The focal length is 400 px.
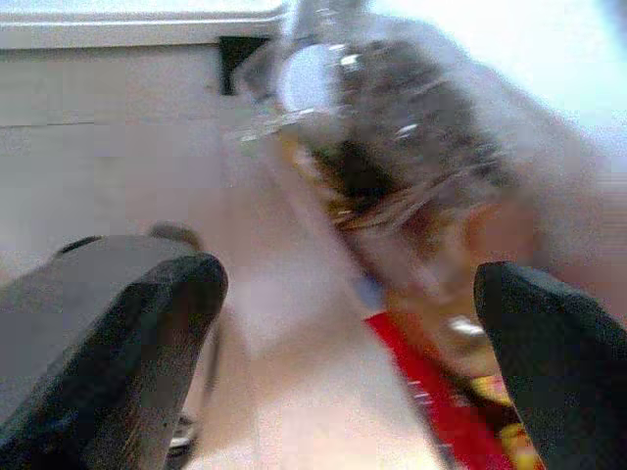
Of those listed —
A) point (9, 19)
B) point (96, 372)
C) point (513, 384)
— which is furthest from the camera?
point (9, 19)

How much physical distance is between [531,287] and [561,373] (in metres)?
0.02

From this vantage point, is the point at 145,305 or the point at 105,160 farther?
the point at 105,160

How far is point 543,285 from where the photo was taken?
0.08 metres

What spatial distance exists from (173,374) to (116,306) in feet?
0.06

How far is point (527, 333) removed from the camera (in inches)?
3.16

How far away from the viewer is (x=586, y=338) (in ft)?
0.21

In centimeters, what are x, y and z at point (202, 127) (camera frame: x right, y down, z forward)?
(-15.2, -14.0, 53.7)

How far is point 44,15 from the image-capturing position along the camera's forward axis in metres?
0.43

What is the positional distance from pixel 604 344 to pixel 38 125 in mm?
618

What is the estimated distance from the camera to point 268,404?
554 mm

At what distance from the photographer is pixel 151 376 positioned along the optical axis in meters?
0.07

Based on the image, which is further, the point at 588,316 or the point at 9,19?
the point at 9,19

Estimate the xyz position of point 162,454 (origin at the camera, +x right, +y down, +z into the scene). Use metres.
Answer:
(-0.029, 0.043, 0.075)

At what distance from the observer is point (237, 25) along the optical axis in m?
0.48

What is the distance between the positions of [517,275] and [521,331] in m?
0.01

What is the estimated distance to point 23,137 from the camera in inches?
19.78

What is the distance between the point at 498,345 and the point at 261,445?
0.55 meters

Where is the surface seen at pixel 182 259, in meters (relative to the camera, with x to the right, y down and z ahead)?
(-0.031, 0.007, 0.093)

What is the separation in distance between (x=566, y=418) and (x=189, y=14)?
20.29 inches

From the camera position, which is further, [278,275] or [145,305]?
[278,275]

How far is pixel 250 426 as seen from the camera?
54.7 centimetres

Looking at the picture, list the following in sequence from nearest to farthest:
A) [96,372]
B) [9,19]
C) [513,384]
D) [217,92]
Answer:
[96,372], [513,384], [9,19], [217,92]
